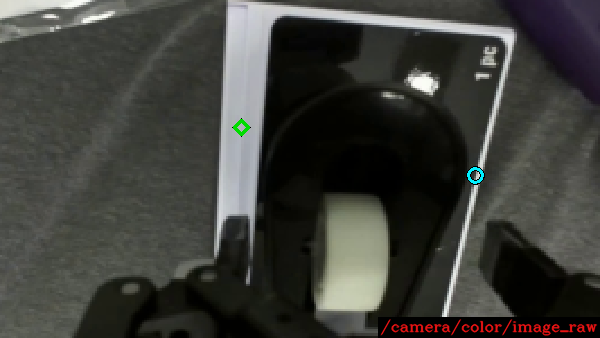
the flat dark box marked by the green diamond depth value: 21 centimeters
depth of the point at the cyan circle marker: 22 centimeters
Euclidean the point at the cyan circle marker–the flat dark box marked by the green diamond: 12 centimeters
